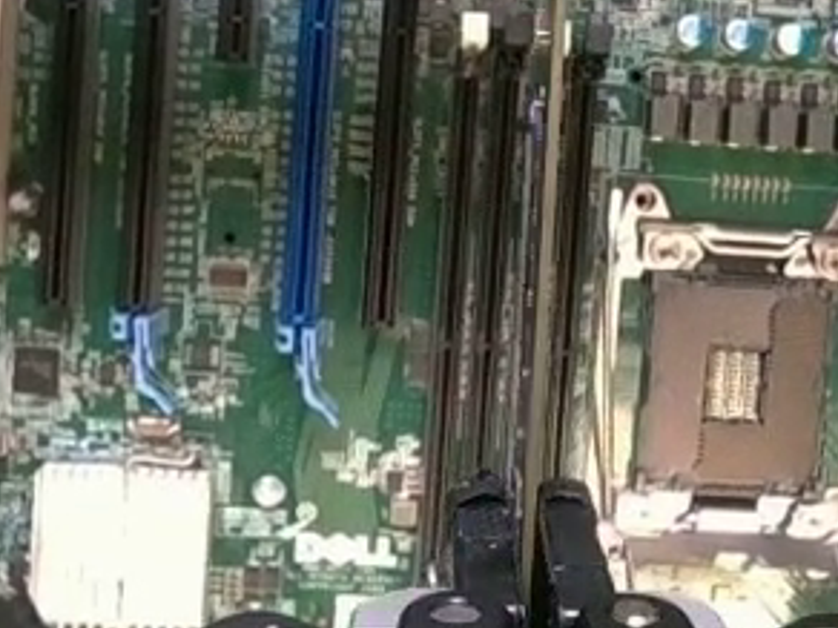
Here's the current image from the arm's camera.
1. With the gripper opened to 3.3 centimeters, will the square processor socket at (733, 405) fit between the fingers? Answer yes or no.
No
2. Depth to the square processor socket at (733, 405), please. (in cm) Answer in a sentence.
Seen from the camera, the square processor socket at (733, 405) lies at a depth of 30.0 centimeters.
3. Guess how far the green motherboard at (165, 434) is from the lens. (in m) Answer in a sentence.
The distance from the camera to the green motherboard at (165, 434) is 0.293 meters.
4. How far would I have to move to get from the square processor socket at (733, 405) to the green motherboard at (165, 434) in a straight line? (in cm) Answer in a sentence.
The vector from the square processor socket at (733, 405) to the green motherboard at (165, 434) has a length of 15.0 centimeters.
